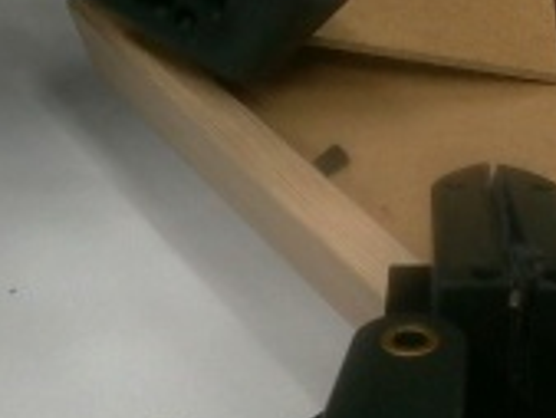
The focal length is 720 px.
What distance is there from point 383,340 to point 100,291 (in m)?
0.096

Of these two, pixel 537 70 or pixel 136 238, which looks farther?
pixel 136 238

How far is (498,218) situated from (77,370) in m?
0.093

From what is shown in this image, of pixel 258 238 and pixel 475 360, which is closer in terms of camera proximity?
pixel 475 360

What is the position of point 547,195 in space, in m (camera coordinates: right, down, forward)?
(0.033, -0.002, 0.084)

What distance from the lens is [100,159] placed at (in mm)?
174

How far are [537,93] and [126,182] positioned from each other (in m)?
0.092

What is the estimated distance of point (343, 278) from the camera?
12.2 centimetres

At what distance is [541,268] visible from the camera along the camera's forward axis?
0.070 metres

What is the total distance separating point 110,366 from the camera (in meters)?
0.144

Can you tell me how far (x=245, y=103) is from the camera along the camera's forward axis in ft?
0.467

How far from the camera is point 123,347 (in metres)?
0.146

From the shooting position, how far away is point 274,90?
0.471 feet

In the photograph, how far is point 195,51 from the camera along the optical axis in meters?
0.126

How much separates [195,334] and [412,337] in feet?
0.268

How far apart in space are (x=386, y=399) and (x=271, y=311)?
86 millimetres

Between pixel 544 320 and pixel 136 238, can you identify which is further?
pixel 136 238

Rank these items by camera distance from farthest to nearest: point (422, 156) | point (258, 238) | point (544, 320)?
point (258, 238)
point (422, 156)
point (544, 320)

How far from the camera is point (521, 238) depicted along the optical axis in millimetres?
76

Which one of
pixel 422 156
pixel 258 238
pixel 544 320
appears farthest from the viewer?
pixel 258 238

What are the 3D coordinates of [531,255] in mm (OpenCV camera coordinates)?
(27, 5, 72)

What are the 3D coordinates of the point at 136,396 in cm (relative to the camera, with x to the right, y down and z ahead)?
(-2.5, 3.4, 14.0)

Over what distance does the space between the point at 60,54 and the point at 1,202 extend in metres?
0.047
